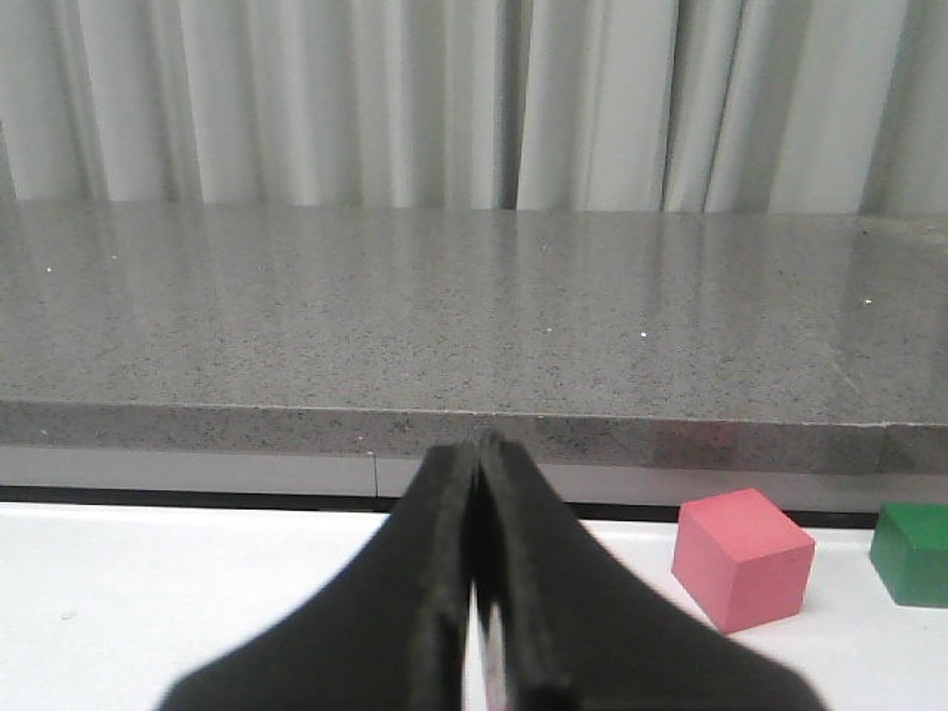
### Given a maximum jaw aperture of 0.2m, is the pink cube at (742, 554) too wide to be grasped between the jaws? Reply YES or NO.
NO.

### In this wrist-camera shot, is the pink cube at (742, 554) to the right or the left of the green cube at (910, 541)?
Left.

